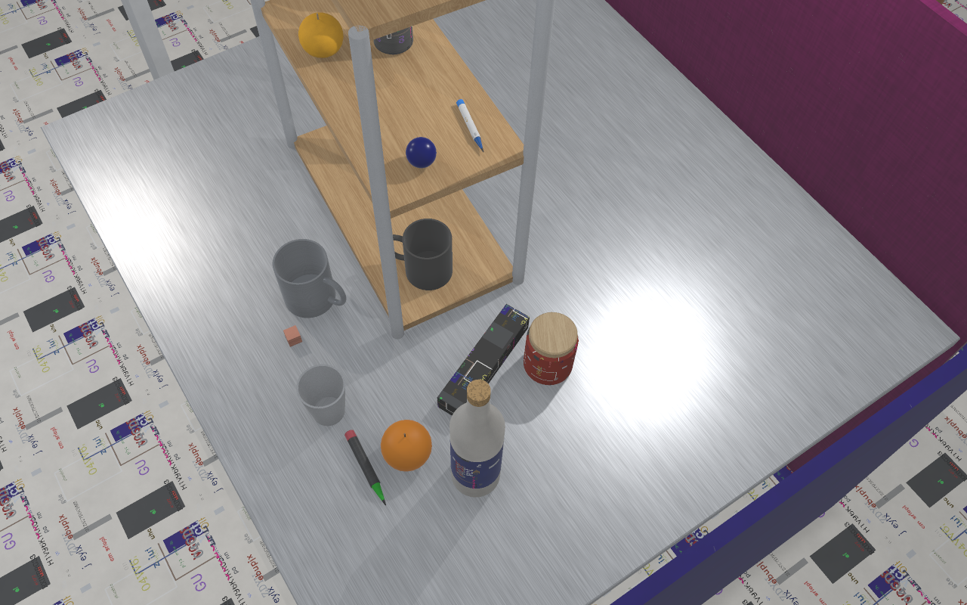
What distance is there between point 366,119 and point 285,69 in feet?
2.80

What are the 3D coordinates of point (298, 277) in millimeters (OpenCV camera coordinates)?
(-321, -43, 1532)

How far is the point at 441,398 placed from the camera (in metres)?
1.38

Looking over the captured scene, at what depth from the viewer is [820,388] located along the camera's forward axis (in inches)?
57.02

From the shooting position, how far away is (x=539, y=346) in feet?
4.44

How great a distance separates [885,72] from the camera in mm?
1372

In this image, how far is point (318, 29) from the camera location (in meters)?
1.29

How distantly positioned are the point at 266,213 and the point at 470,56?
1.801 ft

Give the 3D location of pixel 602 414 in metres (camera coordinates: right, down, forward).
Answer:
(0.191, 0.180, 1.416)

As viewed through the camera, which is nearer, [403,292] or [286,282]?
[286,282]

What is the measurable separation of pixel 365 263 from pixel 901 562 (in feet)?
4.85

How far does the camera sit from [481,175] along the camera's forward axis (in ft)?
4.07

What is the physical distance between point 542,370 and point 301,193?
58.0cm

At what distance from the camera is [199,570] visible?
2.04 metres

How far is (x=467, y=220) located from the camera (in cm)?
158.7

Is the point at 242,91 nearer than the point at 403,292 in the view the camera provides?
No

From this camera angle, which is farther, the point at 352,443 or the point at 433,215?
the point at 433,215
